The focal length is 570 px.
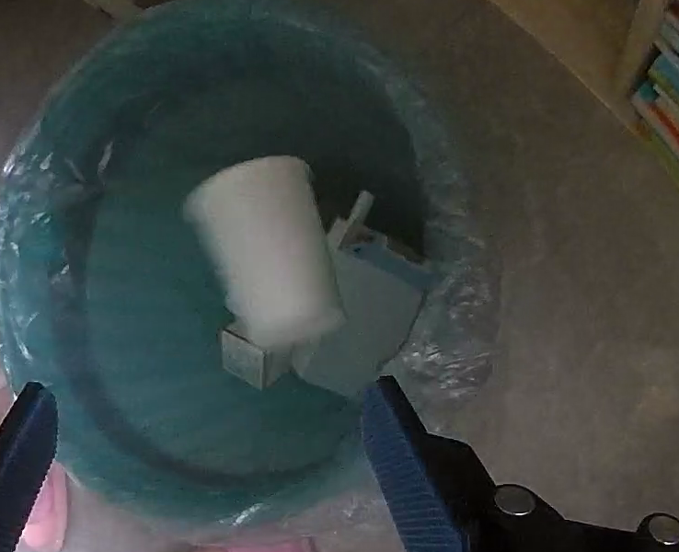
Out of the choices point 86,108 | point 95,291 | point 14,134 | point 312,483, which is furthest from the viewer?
point 14,134

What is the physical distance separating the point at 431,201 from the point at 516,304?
0.267m

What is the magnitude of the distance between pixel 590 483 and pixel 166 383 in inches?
13.60

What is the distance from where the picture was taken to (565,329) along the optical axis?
17.09 inches

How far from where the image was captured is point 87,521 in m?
0.523

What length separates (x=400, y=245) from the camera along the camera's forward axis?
0.410 m

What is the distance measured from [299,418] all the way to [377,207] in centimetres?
16.6

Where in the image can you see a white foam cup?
(267, 250)

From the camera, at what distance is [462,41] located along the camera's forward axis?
0.475 m

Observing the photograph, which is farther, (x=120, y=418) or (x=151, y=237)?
(x=151, y=237)

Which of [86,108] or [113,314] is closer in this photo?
[86,108]

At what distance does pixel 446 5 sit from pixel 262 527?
0.463 meters

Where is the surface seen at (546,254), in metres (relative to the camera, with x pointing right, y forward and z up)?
(0.173, 0.444, 0.016)

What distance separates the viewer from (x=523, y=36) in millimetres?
460

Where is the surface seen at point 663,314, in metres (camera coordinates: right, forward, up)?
(0.272, 0.412, -0.033)

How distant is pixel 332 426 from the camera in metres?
0.352

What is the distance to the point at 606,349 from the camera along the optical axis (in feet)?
1.388

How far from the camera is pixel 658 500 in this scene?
1.293 feet
